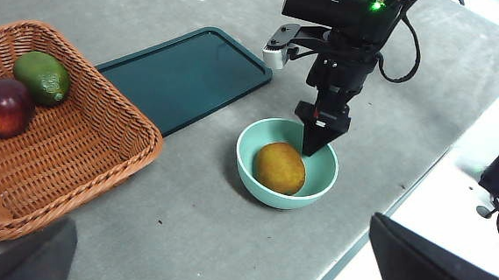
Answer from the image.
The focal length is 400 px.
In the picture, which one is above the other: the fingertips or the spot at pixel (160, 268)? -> The fingertips.
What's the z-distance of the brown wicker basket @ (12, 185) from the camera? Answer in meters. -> Approximately 0.427 m.
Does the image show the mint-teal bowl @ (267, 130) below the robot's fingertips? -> No.
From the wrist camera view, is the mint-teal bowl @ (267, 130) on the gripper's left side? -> No.
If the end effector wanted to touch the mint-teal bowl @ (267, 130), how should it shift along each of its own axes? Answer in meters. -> 0.053 m right, 0.105 m down, 0.366 m forward.
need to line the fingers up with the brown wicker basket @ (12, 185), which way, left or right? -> Left.
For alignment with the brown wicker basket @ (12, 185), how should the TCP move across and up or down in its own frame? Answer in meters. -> 0.227 m left, 0.133 m down.
